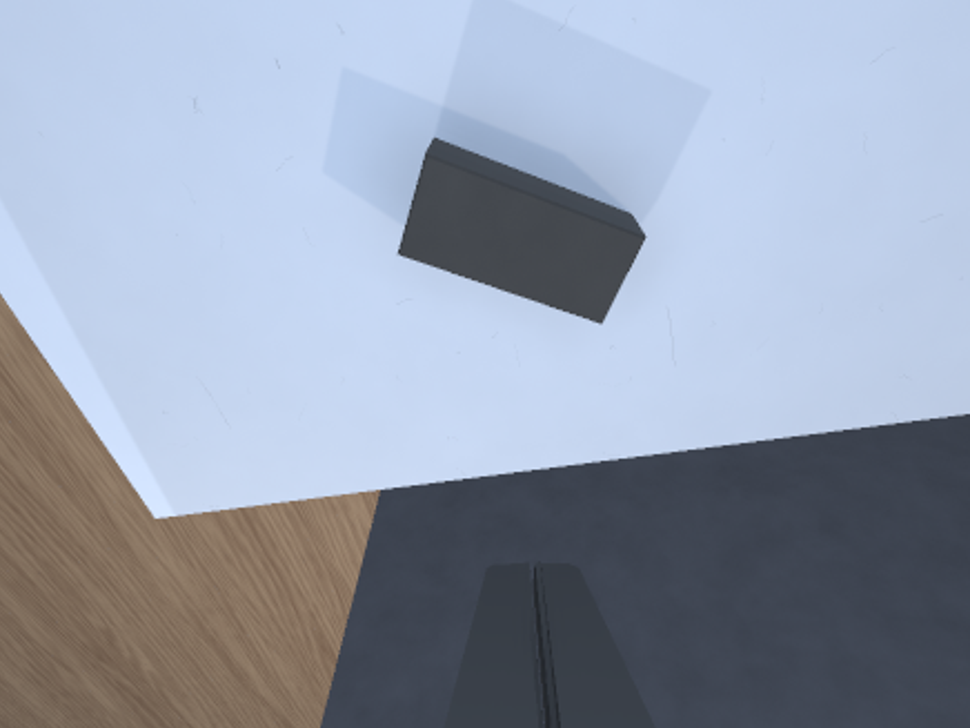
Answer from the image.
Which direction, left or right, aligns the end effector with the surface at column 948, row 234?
right
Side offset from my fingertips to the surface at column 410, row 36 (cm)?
3.7cm to the left
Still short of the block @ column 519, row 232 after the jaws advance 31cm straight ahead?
no
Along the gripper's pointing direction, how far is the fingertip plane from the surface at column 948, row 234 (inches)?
about 8.4in
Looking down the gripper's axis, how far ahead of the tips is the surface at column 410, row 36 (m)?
about 0.222m
